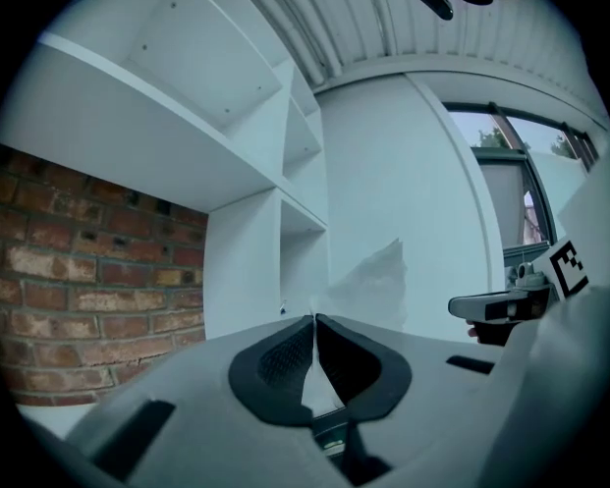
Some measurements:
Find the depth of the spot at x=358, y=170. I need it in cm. 78.5 centimeters
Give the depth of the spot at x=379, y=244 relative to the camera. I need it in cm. 67.8 centimeters
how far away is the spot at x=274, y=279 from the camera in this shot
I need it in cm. 22.5 centimeters
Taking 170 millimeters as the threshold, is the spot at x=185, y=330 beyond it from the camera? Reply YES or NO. YES
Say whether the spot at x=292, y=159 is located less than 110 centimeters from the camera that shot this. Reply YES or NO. YES
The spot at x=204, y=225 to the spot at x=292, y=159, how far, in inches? 16.8 inches
